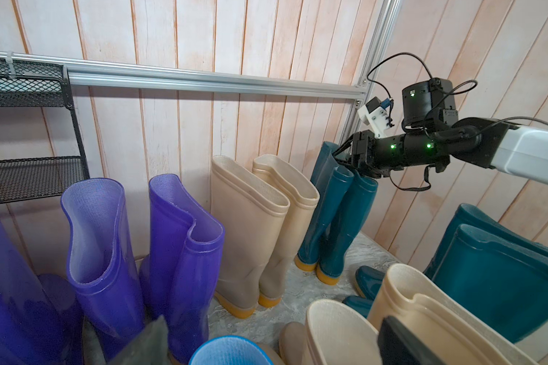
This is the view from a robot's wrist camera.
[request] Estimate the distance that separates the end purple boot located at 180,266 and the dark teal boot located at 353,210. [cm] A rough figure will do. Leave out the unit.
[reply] 32
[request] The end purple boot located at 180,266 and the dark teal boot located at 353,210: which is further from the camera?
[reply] dark teal boot
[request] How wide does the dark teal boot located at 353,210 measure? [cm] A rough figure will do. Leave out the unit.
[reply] 5
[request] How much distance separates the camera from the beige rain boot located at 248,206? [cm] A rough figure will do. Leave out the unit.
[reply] 37
